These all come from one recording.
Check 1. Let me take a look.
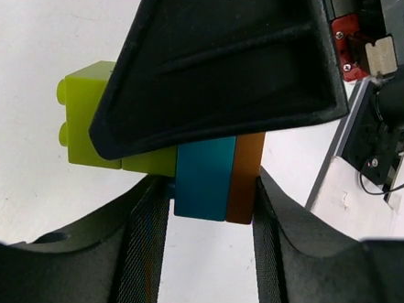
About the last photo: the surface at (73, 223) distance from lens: 9.1 cm
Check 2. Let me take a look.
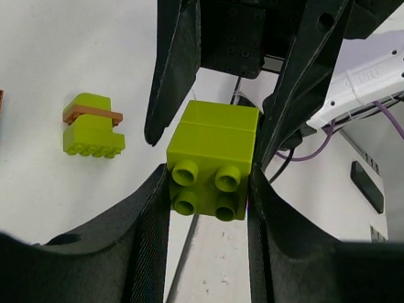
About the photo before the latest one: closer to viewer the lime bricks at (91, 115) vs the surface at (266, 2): The surface at (266, 2)
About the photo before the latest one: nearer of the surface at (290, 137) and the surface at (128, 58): The surface at (128, 58)
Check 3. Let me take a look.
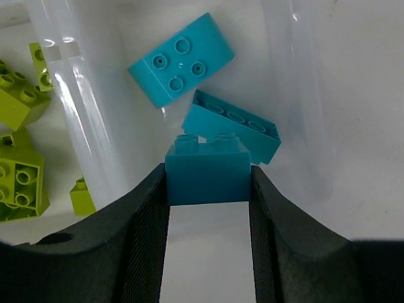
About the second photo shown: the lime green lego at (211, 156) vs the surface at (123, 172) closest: The lime green lego at (211, 156)
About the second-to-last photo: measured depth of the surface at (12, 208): 37.0 cm
